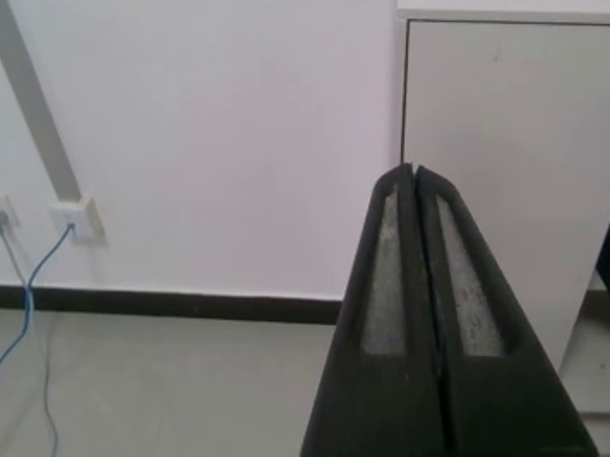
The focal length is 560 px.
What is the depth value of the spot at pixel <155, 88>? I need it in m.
1.01 m.
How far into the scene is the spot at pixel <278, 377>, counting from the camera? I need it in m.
1.26 m.
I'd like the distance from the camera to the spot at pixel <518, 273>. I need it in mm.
765 mm.
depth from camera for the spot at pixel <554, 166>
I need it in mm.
647 mm.
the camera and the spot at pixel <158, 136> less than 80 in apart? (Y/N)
Y.
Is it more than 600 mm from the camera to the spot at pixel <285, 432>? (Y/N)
Y.
